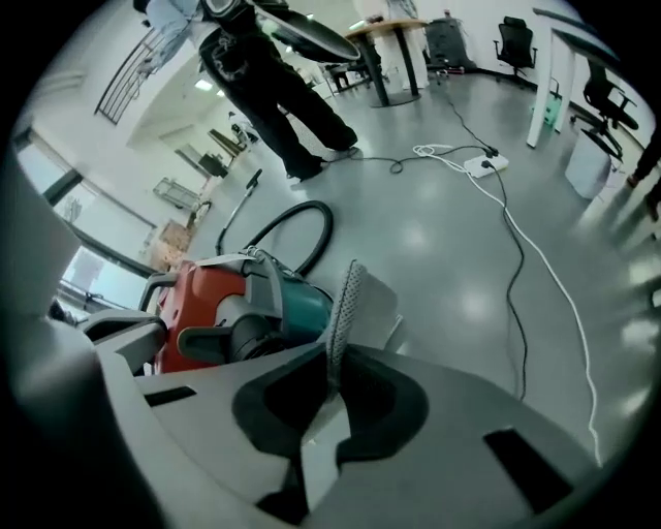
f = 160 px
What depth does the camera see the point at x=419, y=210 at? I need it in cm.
51.1 cm
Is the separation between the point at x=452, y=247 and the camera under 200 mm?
nope
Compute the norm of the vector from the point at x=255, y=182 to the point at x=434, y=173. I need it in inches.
58.4 in
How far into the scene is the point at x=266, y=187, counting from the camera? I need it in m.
1.208 m
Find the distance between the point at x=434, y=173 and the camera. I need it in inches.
21.5 in
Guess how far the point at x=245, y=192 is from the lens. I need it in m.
1.458 m
